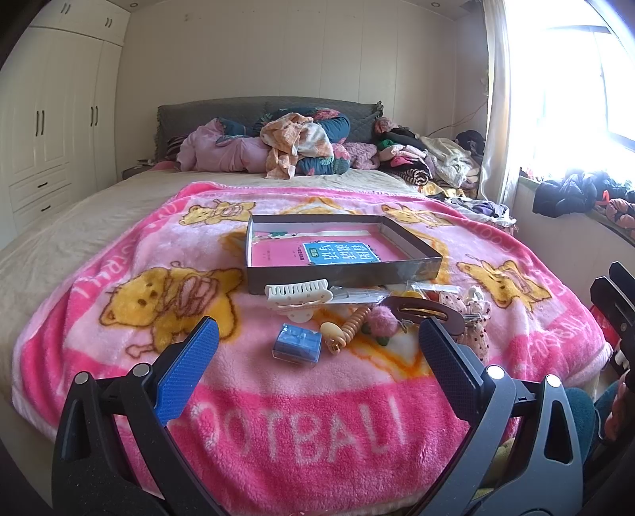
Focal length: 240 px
**Question:** Point (126, 326) and the grey tray at pixel (413, 242): distance, in cm? Leave out the unit.
**Answer:** 49.1

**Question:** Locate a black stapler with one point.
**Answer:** can't see any black stapler

**Question:** Distance of point (118, 275) from the lens, in cm? Leave out the unit.
**Answer:** 31.3

**Question:** Estimate the distance from the camera to the pink blanket at pixel (119, 254). Measure in cm. Leave out the unit.
**Answer:** 36.8

